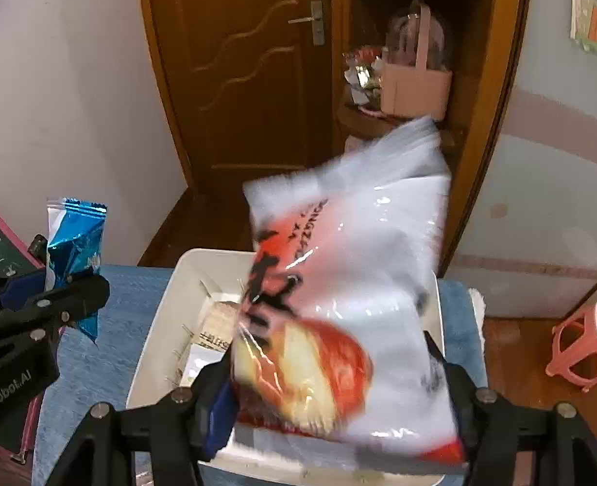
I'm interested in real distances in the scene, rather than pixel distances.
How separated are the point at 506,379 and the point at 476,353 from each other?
0.837 metres

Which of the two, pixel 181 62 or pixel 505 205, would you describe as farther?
pixel 181 62

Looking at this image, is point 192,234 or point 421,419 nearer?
point 421,419

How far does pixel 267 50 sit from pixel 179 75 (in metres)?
0.451

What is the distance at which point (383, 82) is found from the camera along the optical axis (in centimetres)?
64.7

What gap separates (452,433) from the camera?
0.059 meters

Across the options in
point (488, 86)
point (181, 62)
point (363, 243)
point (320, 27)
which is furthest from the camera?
point (181, 62)

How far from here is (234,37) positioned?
100.5cm

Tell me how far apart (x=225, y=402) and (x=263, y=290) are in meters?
0.038

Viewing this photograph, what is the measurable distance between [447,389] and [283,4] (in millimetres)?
1255

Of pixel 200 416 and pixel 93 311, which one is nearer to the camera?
pixel 200 416

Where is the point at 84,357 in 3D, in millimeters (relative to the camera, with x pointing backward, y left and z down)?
(-356, 346, 172)

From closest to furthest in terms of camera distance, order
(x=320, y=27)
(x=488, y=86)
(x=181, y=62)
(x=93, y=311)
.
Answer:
(x=93, y=311) → (x=488, y=86) → (x=320, y=27) → (x=181, y=62)

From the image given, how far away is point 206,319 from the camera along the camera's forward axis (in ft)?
1.229

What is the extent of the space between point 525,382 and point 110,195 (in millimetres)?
1826

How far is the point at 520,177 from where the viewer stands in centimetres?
55.6

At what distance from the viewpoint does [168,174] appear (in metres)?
1.444

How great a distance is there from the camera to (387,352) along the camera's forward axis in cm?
7.9

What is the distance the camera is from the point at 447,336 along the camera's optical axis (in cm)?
33.5

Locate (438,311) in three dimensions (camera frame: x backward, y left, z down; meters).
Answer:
(-0.273, -0.142, 0.069)

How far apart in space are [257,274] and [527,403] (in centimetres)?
122.0

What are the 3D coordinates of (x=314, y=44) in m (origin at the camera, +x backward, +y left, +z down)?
(-0.980, -0.041, -0.780)

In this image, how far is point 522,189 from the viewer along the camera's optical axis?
57.6 centimetres
